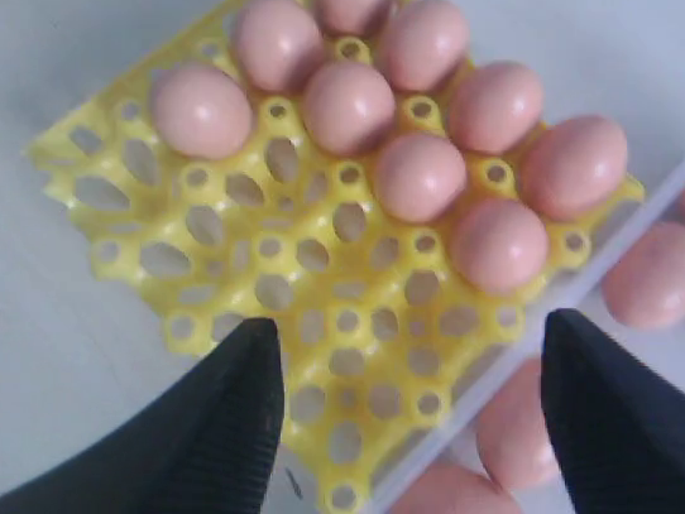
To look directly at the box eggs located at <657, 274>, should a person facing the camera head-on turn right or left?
left
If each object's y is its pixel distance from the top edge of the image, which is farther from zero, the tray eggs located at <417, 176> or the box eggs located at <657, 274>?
the box eggs
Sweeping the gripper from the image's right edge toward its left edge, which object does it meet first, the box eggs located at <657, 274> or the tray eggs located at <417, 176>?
the box eggs
